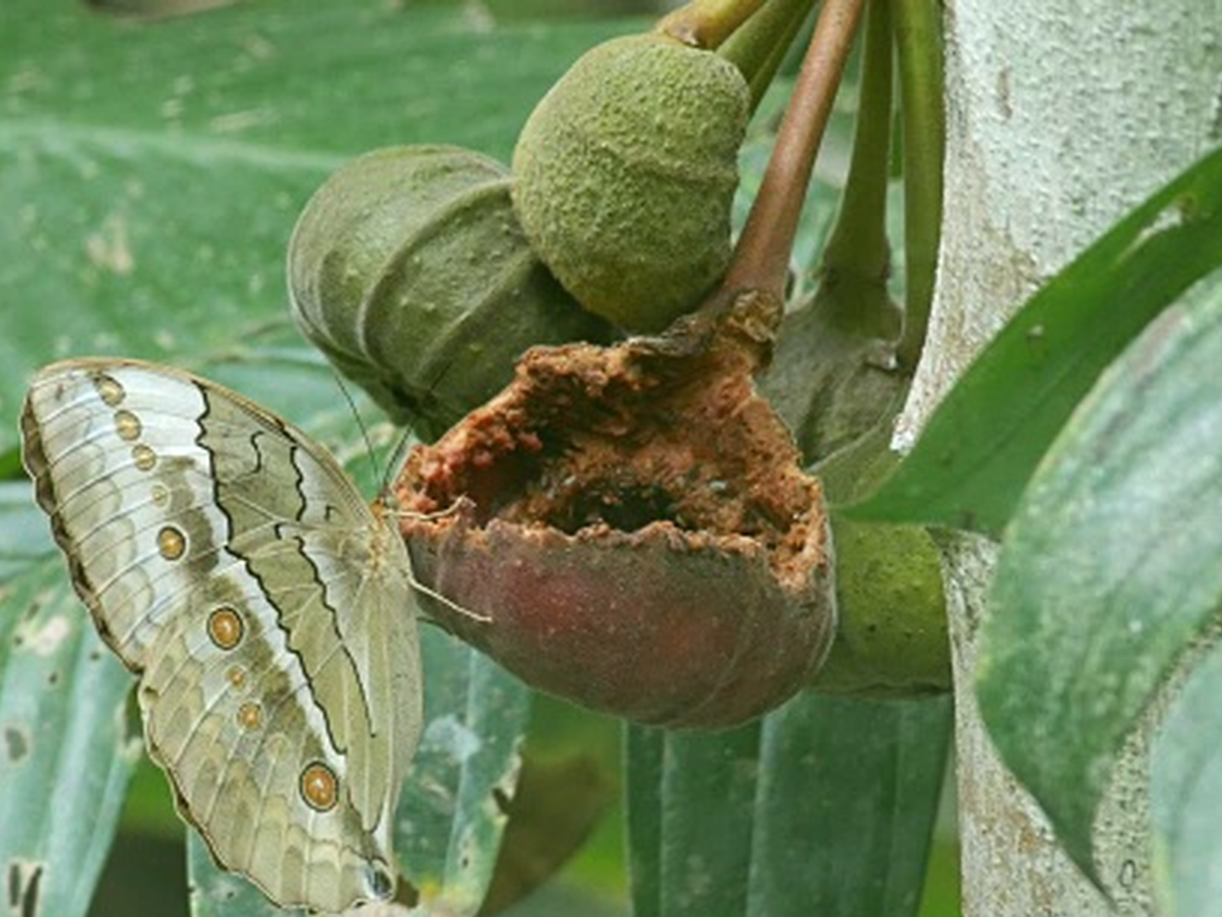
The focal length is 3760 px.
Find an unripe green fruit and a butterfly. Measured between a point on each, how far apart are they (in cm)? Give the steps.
Unripe green fruit: at (426, 283), depth ≈ 46.3 cm
Butterfly: at (241, 618), depth ≈ 48.0 cm
Gap across the image ≈ 4.8 cm
Depth gap = 48.0 − 46.3 = 1.7 cm
Total distance = √(gap across the image² + depth gap²) = √(4.8² + 1.7²) = 5.1 cm
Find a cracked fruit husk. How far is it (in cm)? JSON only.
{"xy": [630, 531], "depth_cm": 43.7}
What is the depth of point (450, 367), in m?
0.468
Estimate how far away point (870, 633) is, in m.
0.446
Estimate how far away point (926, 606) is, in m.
0.445
